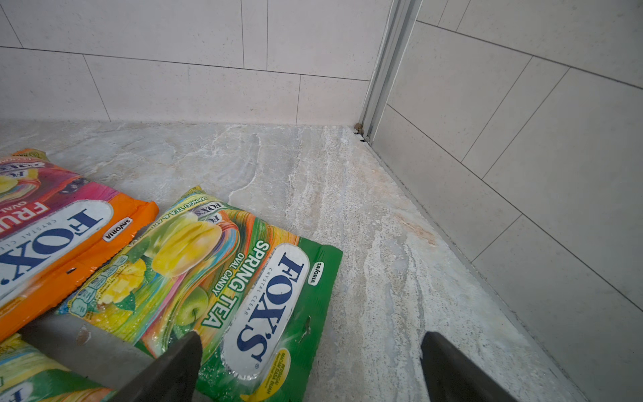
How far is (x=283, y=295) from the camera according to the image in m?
0.17

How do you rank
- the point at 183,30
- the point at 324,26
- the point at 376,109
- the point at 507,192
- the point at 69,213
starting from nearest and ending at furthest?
the point at 69,213 < the point at 507,192 < the point at 183,30 < the point at 324,26 < the point at 376,109

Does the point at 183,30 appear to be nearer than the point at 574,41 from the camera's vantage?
No

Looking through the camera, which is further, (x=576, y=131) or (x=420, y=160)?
(x=420, y=160)

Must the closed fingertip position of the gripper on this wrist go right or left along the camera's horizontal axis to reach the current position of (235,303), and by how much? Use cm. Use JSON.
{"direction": "left", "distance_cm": 5.3}

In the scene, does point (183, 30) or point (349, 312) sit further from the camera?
point (183, 30)

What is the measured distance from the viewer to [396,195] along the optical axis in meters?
0.31

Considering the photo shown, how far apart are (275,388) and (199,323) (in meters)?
0.06

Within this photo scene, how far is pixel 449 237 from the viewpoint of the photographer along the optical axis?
0.32 m

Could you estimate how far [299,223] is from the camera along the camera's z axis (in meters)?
0.25

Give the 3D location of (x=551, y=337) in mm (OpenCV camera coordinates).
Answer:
(243, 113, 226)

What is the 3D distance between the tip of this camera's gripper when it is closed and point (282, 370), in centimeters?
7.0

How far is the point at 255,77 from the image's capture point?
0.39 m

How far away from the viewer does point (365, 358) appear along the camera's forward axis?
169 millimetres

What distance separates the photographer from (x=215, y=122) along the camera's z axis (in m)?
0.41

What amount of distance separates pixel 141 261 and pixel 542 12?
1.303ft

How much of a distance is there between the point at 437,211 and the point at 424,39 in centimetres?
24.2

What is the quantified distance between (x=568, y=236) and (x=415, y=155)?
0.21m

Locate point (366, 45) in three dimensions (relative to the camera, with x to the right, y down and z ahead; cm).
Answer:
(9.9, -28.1, 39.8)

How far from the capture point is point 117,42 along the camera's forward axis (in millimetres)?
302

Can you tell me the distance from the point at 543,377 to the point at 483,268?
119 millimetres

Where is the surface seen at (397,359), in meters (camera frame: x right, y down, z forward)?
(0.066, 0.102, 0.171)

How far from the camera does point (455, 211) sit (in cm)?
31.2

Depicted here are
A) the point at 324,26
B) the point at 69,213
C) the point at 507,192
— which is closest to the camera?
the point at 69,213

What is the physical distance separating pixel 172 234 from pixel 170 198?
0.280 ft

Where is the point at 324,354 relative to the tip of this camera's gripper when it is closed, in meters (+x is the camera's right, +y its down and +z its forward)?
(0.011, 0.046, 0.074)

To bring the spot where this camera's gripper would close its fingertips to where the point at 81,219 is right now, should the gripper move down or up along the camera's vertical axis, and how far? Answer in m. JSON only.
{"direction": "up", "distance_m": 0.049}
